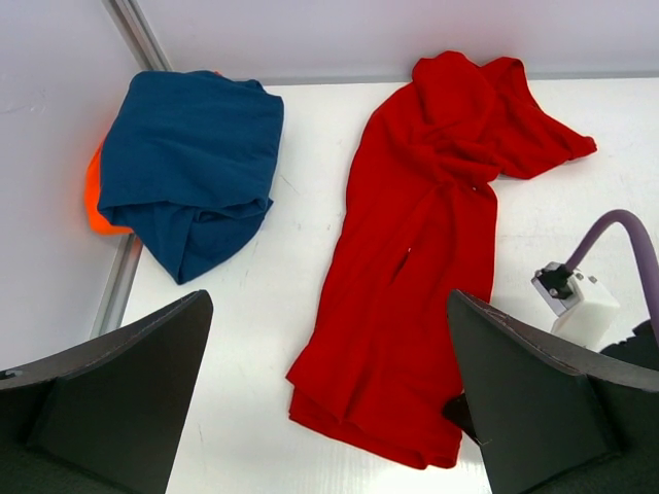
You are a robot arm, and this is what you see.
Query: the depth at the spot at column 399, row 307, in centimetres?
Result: Approx. 42.7 centimetres
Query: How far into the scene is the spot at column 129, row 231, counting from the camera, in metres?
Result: Approx. 0.488 metres
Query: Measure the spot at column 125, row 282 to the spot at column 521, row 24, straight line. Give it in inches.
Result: Approx. 24.1 inches
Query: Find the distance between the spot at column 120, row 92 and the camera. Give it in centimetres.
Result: Approx. 55.5 centimetres
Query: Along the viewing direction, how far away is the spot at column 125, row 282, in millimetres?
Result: Approx. 493 millimetres
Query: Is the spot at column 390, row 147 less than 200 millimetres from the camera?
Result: No
